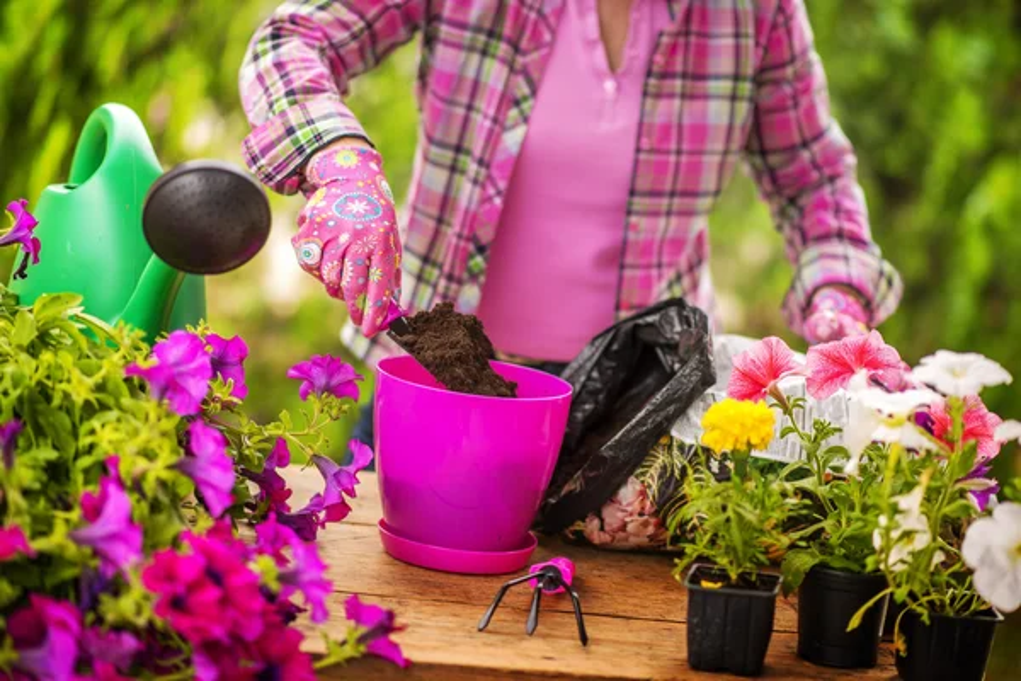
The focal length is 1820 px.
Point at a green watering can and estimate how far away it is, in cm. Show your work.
Pixel: (140, 227)
Edge pixels: (38, 234), (269, 220)
Apparent span = √((269 − 38)² + (234 − 220)²) = 231 px
Actual span ≈ 22.0 cm
Distance = focal length × actual span / apparent span = 1820 × 22.0 / 231 = 173.3 cm
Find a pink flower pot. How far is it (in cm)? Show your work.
Pixel: (465, 457)
Edge pixels: (378, 469), (560, 443)
Apparent span = √((560 − 378)² + (469 − 443)²) = 184 px
Actual span ≈ 16.9 cm
Distance = focal length × actual span / apparent span = 1820 × 16.9 / 184 = 167.2 cm
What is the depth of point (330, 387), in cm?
166.9
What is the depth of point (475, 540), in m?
1.685
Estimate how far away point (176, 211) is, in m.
1.443
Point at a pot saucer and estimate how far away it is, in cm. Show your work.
Pixel: (456, 555)
Edge pixels: (383, 547), (526, 562)
Apparent span = √((526 − 383)² + (562 − 547)²) = 144 px
Actual span ≈ 13.4 cm
Distance = focal length × actual span / apparent span = 1820 × 13.4 / 144 = 169.4 cm
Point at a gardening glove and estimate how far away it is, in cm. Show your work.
Pixel: (351, 234)
Edge pixels: (336, 148), (370, 336)
Apparent span = √((370 − 336)² + (336 − 148)²) = 191 px
Actual span ≈ 18.3 cm
Distance = focal length × actual span / apparent span = 1820 × 18.3 / 191 = 174.4 cm
